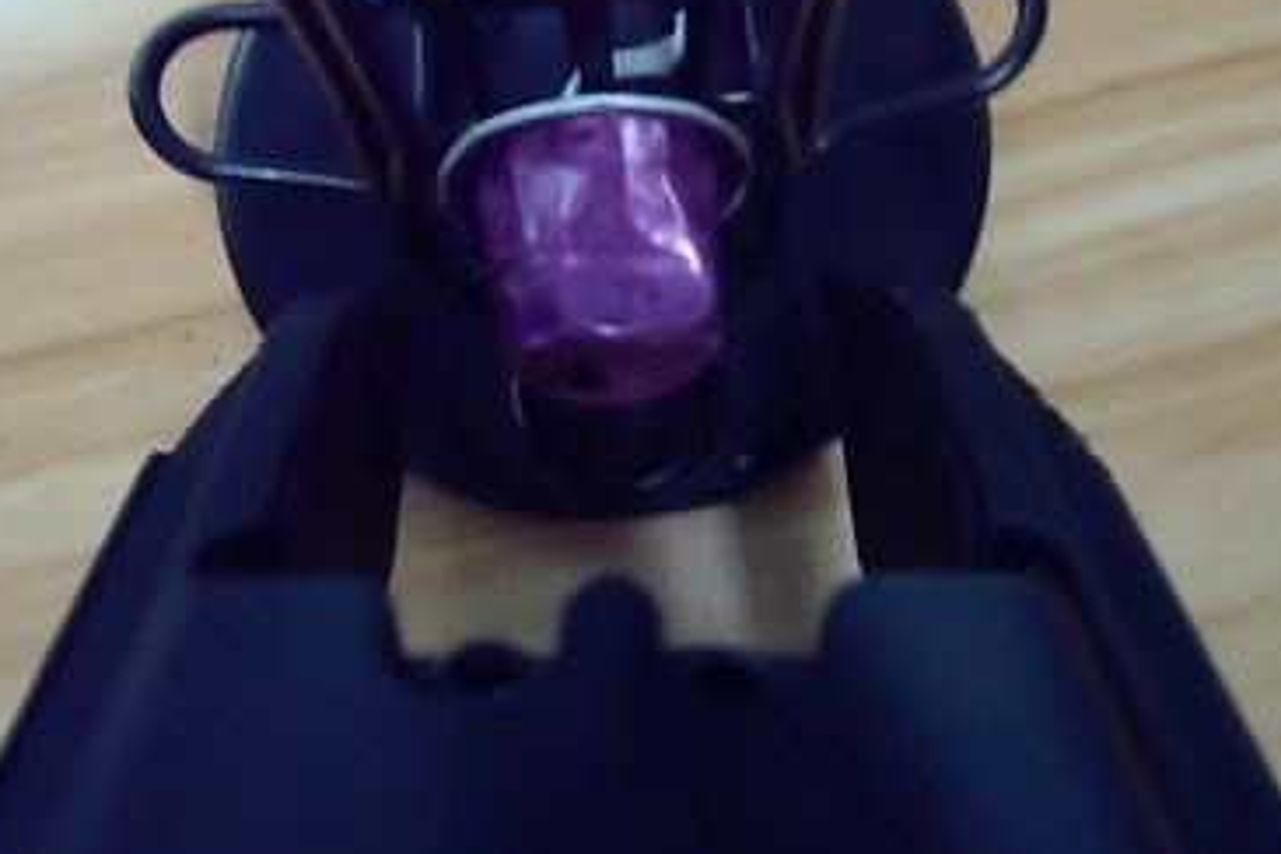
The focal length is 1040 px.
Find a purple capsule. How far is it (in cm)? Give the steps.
Location: (610, 264)
Edge pixels: (571, 404), (601, 91)
Size in pixels = sqrt((601 - 571)^2 + (404 - 91)^2) = 314 px
Actual size ≈ 3.2 cm
Distance from the camera = focal length * actual size / size in pixels = 1040 * 3.2 / 314 = 10.6 cm
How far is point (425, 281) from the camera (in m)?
0.142
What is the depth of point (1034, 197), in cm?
15.1
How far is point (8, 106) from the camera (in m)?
0.161
